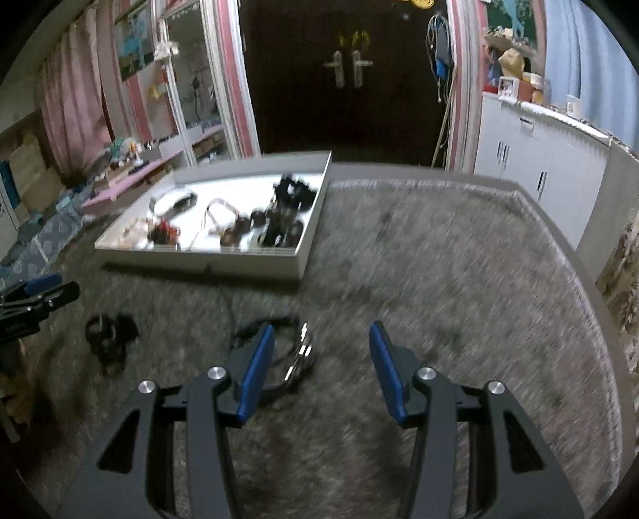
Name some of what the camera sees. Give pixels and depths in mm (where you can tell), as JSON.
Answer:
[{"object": "coiled black cord necklace", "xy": [292, 350]}, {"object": "shallow white tray", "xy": [199, 256], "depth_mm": 218}, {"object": "grey cover", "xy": [439, 260], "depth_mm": 223}]

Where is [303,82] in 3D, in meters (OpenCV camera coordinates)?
(-0.119, -1.264, 1.382)

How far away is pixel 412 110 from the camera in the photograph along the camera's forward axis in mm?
1400

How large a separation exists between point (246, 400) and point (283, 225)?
0.647 feet

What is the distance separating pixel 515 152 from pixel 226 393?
1.323 meters

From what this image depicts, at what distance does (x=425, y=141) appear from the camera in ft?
5.033

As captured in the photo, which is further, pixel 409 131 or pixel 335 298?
pixel 409 131

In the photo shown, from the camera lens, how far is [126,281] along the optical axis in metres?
0.241

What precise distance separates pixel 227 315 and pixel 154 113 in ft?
6.501

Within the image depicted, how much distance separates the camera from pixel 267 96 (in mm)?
1476

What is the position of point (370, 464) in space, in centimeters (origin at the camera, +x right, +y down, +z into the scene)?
(2.9, 11.8, 10.4)

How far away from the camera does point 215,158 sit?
1.965 m

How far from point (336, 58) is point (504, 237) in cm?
167.3

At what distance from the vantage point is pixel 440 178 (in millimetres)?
366

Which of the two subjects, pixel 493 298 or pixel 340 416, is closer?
pixel 340 416

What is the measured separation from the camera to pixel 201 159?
180.9 centimetres

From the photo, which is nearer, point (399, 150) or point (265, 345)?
point (265, 345)

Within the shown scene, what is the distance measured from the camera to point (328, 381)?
150 mm
